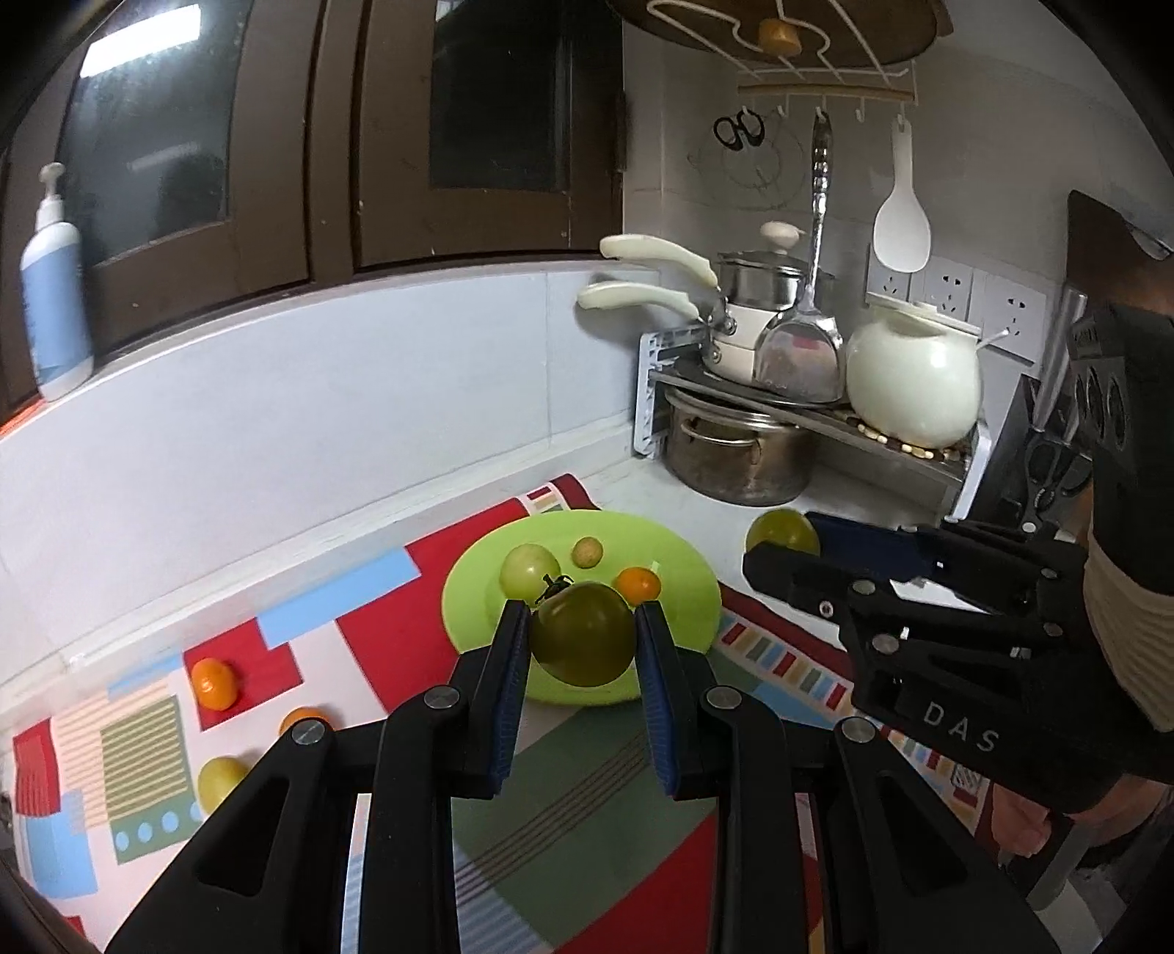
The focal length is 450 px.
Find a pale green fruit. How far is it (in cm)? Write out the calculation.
Position in the image: (529, 571)
Edges: (506, 596), (546, 549)
Span in the image = sqrt((546 - 506)^2 + (596 - 549)^2) = 62 px
Actual span ≈ 4.9 cm
Distance = focal length * actual span / span in the image = 450 * 4.9 / 62 = 35.6 cm
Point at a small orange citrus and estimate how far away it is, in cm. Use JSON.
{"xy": [637, 584], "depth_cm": 34.3}
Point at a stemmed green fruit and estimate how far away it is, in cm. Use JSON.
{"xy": [584, 641], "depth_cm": 10.7}
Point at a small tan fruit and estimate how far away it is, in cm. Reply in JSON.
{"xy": [588, 552], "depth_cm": 38.8}
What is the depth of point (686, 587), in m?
0.362
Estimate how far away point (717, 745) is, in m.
0.069
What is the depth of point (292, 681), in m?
0.273
